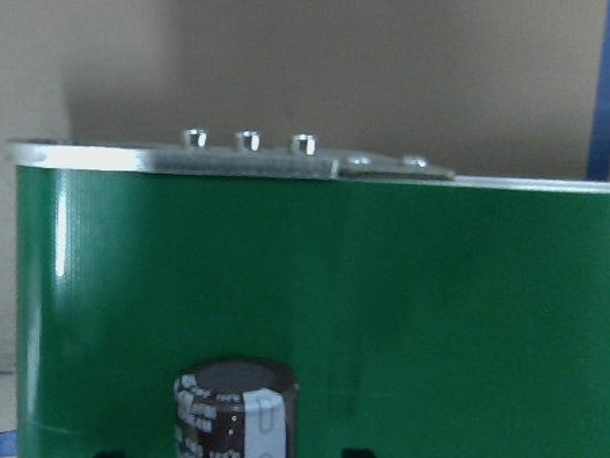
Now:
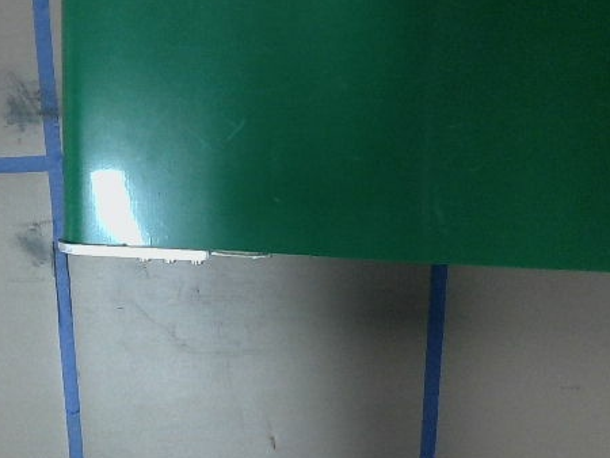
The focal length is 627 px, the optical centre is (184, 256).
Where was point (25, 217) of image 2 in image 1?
out of view
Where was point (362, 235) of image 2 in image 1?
out of view
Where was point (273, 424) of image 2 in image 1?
out of view
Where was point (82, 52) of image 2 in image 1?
[60, 360]
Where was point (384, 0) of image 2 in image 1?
[577, 267]
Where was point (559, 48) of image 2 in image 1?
out of view
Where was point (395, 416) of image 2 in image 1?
out of view
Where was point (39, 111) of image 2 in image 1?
out of view
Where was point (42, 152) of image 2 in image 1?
out of view
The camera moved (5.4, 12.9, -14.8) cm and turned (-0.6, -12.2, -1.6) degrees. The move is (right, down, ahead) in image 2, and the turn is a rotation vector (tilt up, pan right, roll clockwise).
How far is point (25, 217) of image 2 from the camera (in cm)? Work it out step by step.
Match in image 1: out of view, so can't triangulate
Depth by eye: about 41.1 cm
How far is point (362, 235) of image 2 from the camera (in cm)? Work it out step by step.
Match in image 1: out of view, so can't triangulate
Depth by eye: about 32.7 cm
